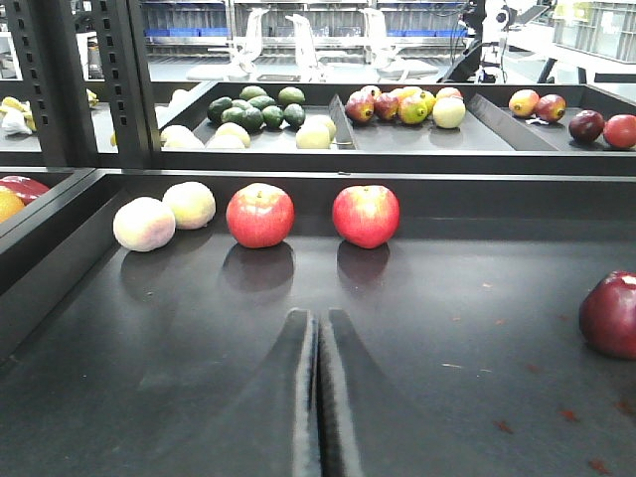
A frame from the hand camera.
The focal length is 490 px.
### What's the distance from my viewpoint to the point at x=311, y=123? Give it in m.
That's 1.09 m.

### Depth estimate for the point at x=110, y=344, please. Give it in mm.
The point at x=110, y=344 sits about 532 mm away.

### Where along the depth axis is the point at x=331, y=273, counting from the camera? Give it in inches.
Maybe 26 in.

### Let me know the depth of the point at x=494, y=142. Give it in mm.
About 1234 mm from the camera.

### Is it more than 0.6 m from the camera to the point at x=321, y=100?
Yep

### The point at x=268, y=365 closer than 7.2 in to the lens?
Yep

